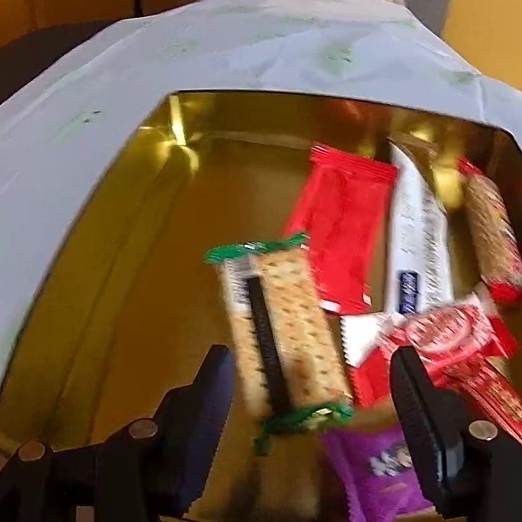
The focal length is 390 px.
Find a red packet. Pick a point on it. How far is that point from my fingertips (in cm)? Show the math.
Where the fingertips would meet: pixel (310, 351), depth ≈ 13.1 cm
Red packet: pixel (339, 208), depth ≈ 24.2 cm
Forward = object depth − fingertip depth = 24.2 − 13.1 = 11.1 cm
Right of the fingertips ≈ 1.8 cm
Down from the fingertips ≈ -6.0 cm
Total distance = √(forward² + right² + down²) = √(11.1² + 1.8² + (-6.0)²) = 12.7 cm
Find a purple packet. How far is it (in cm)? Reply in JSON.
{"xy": [371, 463], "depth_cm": 14.2}
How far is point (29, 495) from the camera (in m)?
0.048
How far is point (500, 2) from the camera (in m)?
0.729
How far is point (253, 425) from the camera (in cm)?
17.6
